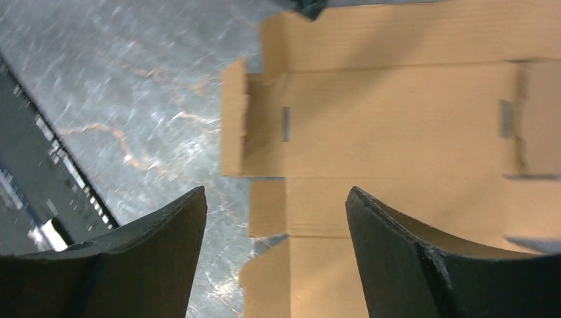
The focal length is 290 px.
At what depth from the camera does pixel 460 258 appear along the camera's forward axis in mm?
56

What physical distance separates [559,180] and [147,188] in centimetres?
34.2

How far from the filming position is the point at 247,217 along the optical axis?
0.819 ft

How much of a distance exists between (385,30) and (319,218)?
16.7 cm

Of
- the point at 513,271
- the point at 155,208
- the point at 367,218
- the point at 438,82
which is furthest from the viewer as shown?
the point at 155,208

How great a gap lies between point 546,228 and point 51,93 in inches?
17.58

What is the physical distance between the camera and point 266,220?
0.812 ft

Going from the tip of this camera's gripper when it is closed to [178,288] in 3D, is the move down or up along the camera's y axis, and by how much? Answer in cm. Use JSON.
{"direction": "down", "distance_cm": 3.1}

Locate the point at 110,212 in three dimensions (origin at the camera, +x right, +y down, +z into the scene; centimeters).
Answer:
(-15.6, 4.9, 26.4)

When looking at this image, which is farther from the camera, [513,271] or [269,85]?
[269,85]

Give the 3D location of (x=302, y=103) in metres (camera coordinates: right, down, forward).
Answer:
(0.020, -0.048, 0.245)

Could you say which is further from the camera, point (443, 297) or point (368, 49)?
point (368, 49)

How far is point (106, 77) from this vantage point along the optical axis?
26.5cm

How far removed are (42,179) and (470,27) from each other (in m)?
0.405

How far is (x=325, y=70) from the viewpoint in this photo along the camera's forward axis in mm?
243

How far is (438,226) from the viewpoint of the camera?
0.232 m

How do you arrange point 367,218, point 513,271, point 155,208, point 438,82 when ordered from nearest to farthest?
point 513,271, point 367,218, point 438,82, point 155,208

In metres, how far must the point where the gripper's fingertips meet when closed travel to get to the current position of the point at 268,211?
0.102

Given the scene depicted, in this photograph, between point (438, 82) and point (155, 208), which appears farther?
point (155, 208)

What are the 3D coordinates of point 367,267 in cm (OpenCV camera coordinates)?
(3.5, 4.3, 11.4)

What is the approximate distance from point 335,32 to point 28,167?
31.3 centimetres

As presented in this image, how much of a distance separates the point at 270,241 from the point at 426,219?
13.0cm

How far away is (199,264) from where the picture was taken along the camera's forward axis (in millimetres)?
254

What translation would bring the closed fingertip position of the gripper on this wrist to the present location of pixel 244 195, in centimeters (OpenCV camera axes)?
(-2.9, 1.5, 10.1)

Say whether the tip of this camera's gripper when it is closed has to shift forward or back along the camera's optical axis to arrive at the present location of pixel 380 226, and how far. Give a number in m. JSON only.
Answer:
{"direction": "back", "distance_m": 0.051}

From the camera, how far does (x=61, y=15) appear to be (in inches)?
10.66

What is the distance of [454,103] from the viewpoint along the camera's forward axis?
0.759 feet
